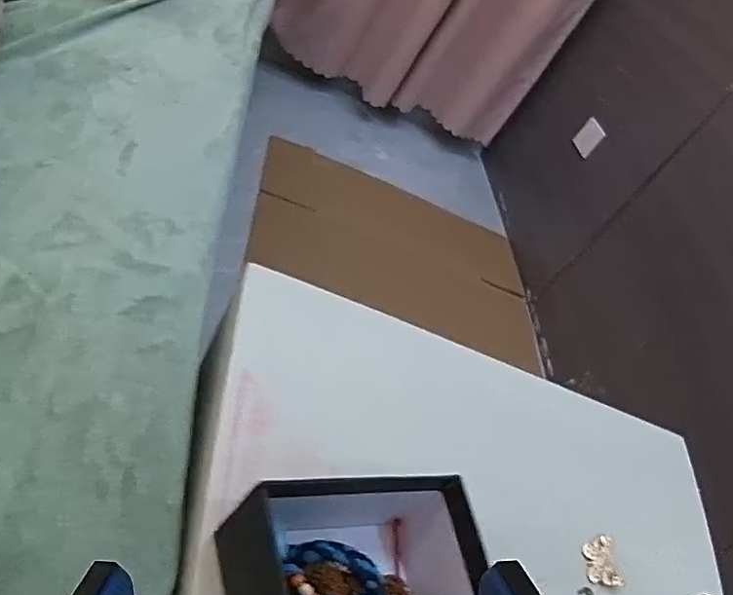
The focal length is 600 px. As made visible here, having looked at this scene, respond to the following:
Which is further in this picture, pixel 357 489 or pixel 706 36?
pixel 706 36

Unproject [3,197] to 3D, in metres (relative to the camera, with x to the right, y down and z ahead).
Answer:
(-0.222, -0.072, 0.323)

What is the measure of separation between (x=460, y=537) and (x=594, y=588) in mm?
167

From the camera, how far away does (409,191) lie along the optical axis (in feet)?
5.093

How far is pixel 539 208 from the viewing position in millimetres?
1542

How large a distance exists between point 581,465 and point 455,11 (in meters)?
1.424

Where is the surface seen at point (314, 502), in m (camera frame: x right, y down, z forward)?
(-0.022, 0.087, 0.246)

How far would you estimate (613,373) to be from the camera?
3.643 ft

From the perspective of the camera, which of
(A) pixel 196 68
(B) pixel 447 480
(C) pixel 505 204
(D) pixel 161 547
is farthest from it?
(C) pixel 505 204

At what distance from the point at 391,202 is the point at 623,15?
0.865 meters

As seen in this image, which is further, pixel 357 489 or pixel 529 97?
pixel 529 97

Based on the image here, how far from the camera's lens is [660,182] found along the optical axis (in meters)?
1.153

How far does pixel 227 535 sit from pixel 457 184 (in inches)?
62.34

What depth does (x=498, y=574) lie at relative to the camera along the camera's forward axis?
10.2cm

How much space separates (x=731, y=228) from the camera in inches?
37.30

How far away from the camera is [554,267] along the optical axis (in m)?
1.404

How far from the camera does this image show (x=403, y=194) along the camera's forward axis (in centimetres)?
151.7

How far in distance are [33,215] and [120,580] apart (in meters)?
0.298

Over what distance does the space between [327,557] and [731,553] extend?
78.7 cm

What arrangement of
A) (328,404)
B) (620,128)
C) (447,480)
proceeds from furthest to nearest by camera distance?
(620,128) → (328,404) → (447,480)

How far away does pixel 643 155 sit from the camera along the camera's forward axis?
1226 mm

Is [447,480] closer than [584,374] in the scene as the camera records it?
Yes

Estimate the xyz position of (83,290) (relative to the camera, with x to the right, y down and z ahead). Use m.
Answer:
(-0.156, -0.008, 0.307)
